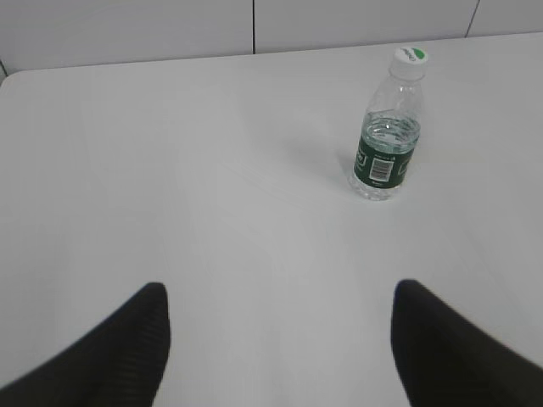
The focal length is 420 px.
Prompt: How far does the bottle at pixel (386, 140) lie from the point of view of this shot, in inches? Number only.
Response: 16.5

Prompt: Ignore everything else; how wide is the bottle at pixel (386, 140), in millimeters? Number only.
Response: 58

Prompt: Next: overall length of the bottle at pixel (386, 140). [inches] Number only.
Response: 6.6

